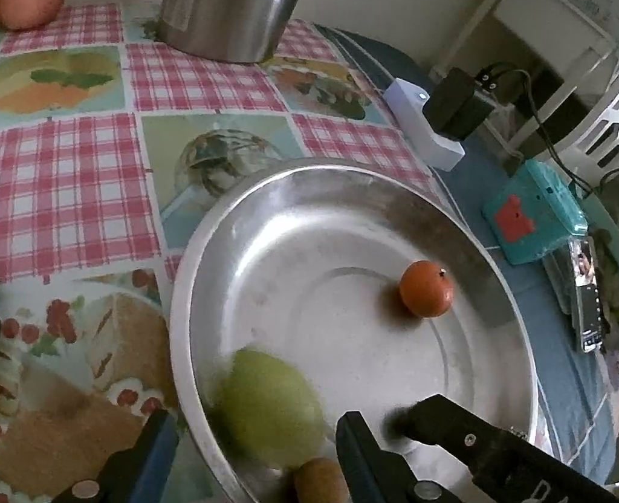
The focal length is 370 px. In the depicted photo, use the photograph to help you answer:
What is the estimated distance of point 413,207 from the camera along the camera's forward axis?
0.843ft

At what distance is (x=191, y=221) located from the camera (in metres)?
0.203

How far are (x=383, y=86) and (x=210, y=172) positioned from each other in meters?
0.296

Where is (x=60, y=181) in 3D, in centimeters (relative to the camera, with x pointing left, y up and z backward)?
(14.2, 4.8, -18.0)

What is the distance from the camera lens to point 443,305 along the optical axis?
0.219 m

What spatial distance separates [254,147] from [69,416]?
20.9cm

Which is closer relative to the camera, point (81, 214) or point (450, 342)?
point (81, 214)

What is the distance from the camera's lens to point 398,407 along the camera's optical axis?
0.196 meters

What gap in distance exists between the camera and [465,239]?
258 millimetres

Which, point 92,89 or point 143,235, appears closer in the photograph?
point 143,235

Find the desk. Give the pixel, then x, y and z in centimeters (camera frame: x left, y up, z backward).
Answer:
(53, 179), at (14.7, 5.0, -17.9)

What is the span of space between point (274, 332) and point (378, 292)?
3.12 inches

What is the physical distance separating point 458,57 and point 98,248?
0.659 metres

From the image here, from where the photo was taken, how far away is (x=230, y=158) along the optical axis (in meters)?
0.243

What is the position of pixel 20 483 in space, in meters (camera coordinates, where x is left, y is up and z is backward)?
(0.118, -0.091, -0.095)

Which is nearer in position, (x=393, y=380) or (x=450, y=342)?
(x=393, y=380)

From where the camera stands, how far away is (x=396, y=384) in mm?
204

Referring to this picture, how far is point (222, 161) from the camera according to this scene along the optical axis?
0.785 ft
